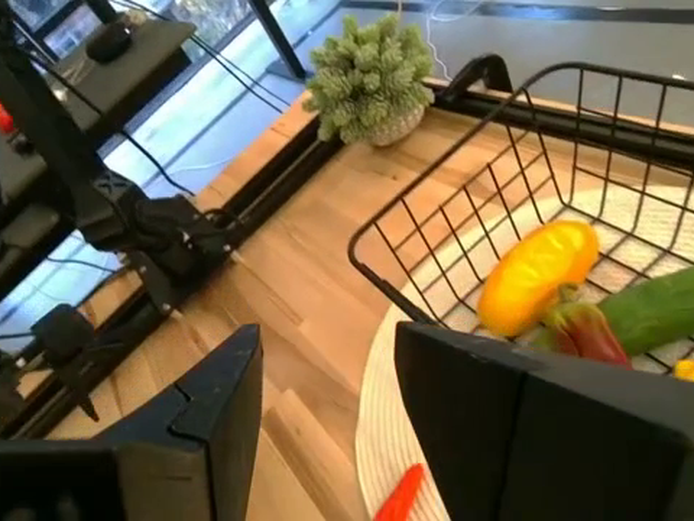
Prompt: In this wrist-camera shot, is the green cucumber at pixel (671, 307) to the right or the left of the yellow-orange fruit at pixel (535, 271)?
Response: right

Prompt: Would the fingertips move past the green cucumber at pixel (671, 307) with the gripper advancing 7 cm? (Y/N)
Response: N

